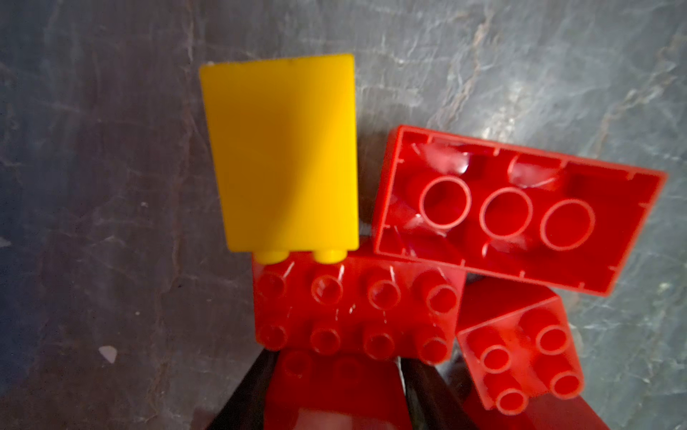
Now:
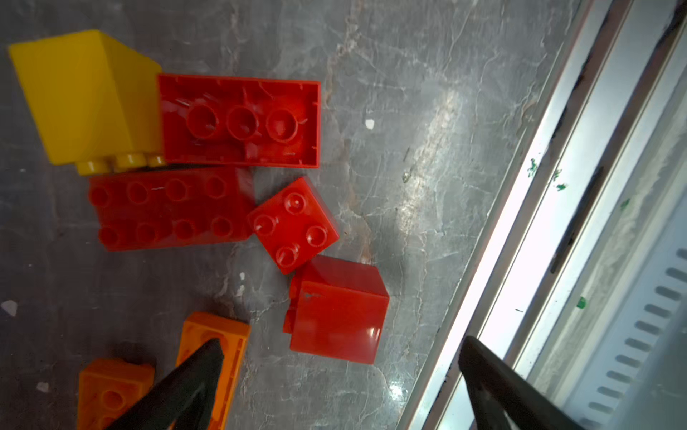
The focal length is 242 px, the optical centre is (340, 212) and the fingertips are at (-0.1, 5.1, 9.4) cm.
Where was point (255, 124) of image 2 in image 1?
[525, 218]
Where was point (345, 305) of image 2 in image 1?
out of view
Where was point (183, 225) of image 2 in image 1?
[378, 339]
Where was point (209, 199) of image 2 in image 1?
[428, 313]
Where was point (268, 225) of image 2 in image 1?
[501, 359]
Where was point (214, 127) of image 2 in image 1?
[461, 214]
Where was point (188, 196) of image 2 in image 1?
[397, 305]
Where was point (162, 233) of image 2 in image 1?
[345, 343]
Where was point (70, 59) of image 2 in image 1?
[295, 101]
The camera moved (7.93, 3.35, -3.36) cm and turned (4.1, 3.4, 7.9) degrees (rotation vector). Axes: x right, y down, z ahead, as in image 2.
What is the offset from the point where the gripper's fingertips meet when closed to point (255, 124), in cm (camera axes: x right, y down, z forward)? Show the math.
Match in image 1: (525, 218)
Lens distortion: small
Corrected for the turn = (525, 218) rotated by (-4.1, -3.4, -7.9) degrees = (504, 211)
Shift in x = 504 − 255 = 249 px
Pixels from centre = 504 − 340 = 164 px
Depth = (focal length × move right − pixels from centre × move ahead) / shift = (242 × 7.93 − 164 × (-3.36)) / 249 = (1919.06 − (-551.04)) / 249 = 2470.1 / 249 = 9.9 cm
Right of the camera ≈ -3.5 cm
Down from the camera ≈ -3.4 cm
Offset = (right, down, depth) − fingertips = (-3.5, -3.4, 9.9) − (-0.1, 5.1, 9.4) = (-3.4, -8.5, 0.5) cm
Between the fingers? no
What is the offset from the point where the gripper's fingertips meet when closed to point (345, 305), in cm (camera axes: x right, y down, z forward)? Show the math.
Match in image 1: out of view, so can't triangulate
Depth by eye ≈ 10.4 cm
Right of the camera ≈ 0.2 cm
Down from the camera ≈ 3.7 cm
Offset = (right, down, depth) − fingertips = (0.2, 3.7, 10.4) − (-0.1, 5.1, 9.4) = (0.3, -1.4, 1.0) cm
Between the fingers? no
